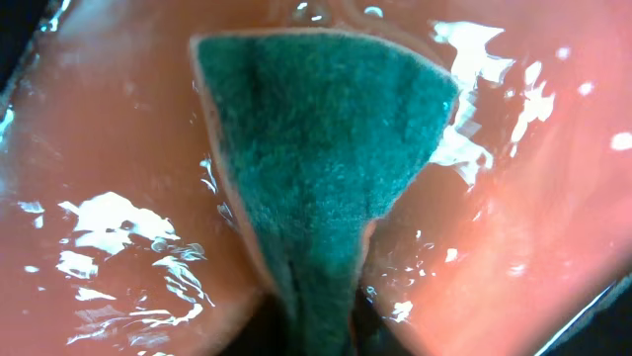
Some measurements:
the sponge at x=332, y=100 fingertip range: 58 millimetres
